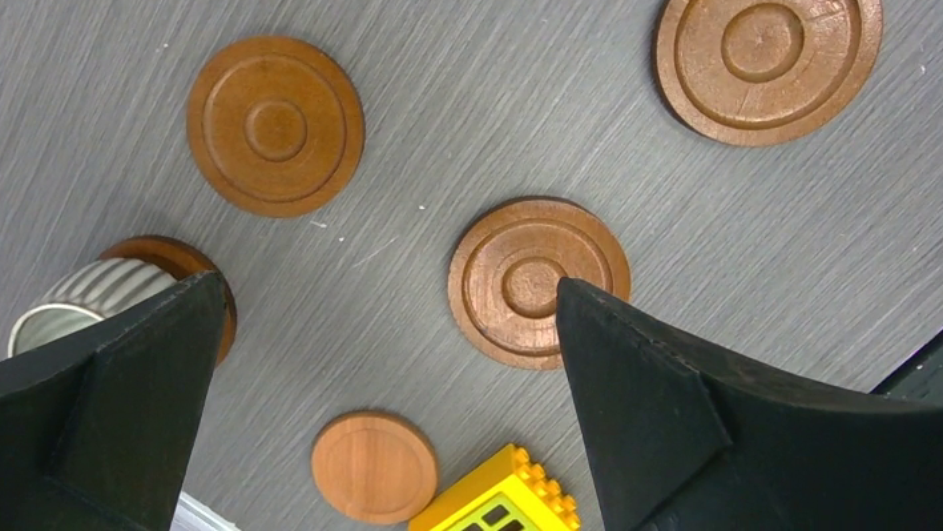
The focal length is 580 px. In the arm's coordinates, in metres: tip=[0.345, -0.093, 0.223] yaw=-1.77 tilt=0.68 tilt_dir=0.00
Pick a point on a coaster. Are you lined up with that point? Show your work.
Coaster: pixel (772, 21)
Spot straight below the gripper: (447, 173)
Error right in the image ≈ 0.169 m
Error up in the image ≈ 0.085 m
Image right, in the arm's axes = (cos(yaw), sin(yaw)) = (cos(-1.77), sin(-1.77)) = (-0.198, -0.980)
Image up, in the arm's axes = (-sin(yaw), cos(yaw)) = (0.980, -0.198)
Move = error right × image right + error up × image up = 0.169 × (-0.198, -0.980) + 0.085 × (0.980, -0.198) = (0.050, -0.182) m
Target = tip + move = (0.345, -0.093) + (0.050, -0.182) = (0.395, -0.275) m
Length of the move = √(0.050² + (-0.182)²) = 0.189 m
Lined up (within 0.02 m)? 0.189 ≥ 0.02, so no
